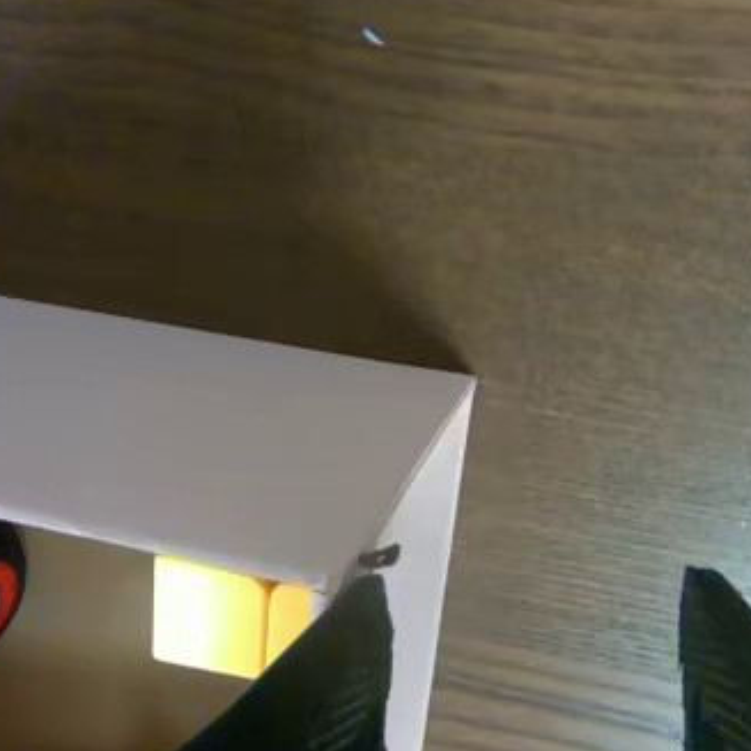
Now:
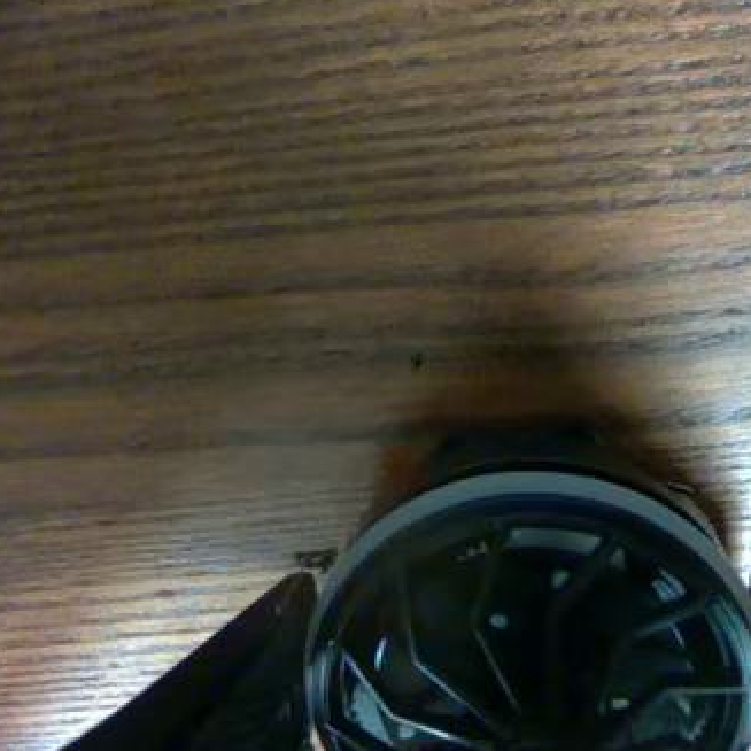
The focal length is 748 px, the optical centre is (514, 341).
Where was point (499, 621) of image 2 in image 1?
out of view
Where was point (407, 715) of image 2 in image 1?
out of view
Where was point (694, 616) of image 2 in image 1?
moved
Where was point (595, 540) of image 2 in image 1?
out of view
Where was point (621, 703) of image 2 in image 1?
out of view
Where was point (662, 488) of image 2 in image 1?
out of view
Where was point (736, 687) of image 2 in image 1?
moved
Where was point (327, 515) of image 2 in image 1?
out of view
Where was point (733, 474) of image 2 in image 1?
out of view
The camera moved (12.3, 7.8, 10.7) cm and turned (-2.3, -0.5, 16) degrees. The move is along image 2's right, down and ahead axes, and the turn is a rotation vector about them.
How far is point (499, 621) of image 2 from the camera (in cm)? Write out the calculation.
Match in image 1: out of view, so can't triangulate
Depth by eye ≈ 7.9 cm
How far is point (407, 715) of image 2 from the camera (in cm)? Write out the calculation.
Match in image 1: out of view, so can't triangulate
Depth by eye ≈ 7.9 cm
